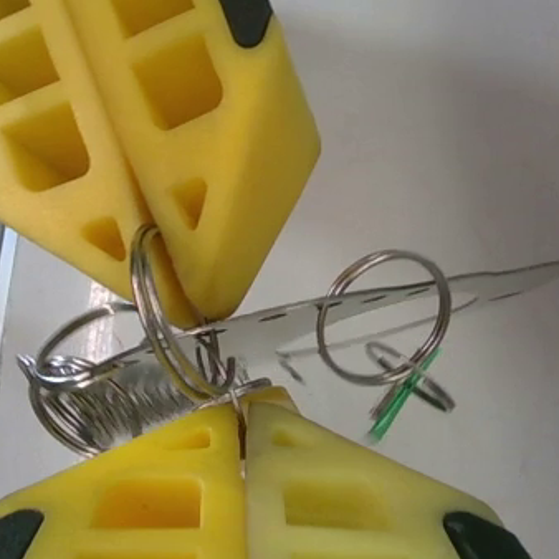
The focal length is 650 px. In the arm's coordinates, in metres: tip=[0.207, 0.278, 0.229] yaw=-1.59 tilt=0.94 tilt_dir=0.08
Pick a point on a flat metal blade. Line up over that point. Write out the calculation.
Flat metal blade: at (487, 286)
Going straight down, the gripper lands at: (303, 505)
Gap right in the image ≈ 0.092 m
Gap up in the image ≈ 0.097 m
Image right, in the arm's axes = (cos(yaw), sin(yaw)) = (cos(-1.59), sin(-1.59)) = (-0.019, -1.000)
Image up, in the arm's axes = (-sin(yaw), cos(yaw)) = (1.000, -0.019)
Move = gap right * image right + gap up * image up = 0.092 * (-0.019, -1.000) + 0.097 * (1.000, -0.019) = (0.095, -0.094) m
New position = tip + move = (0.207, 0.278) + (0.095, -0.094) = (0.302, 0.184) m
Distance to move = sqrt(0.095^2 + (-0.094)^2) = 0.134 m
Already lined up (within 0.02 m)? 0.134 >= 0.02, so no
